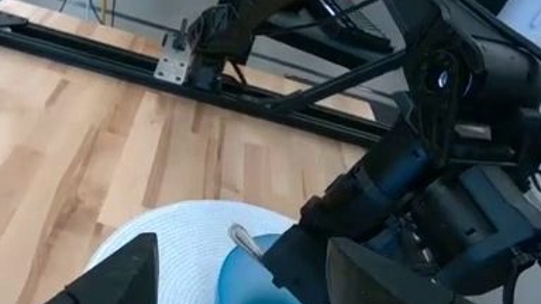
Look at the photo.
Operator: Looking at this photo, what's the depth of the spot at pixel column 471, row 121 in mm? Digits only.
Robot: 314
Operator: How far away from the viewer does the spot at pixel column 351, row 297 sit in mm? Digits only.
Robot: 94
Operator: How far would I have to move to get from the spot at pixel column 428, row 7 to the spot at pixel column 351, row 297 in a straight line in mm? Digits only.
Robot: 287
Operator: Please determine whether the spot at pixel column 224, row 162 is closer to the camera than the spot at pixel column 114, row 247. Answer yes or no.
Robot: No.
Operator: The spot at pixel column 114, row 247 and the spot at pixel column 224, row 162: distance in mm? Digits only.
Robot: 236
